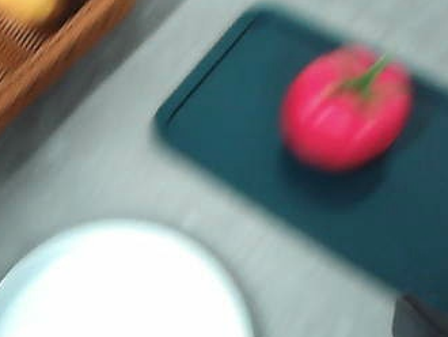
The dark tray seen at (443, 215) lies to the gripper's right.
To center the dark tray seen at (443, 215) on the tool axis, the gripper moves 7.3 inches right and 4.3 inches down.
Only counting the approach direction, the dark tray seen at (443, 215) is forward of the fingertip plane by 10.8 inches.
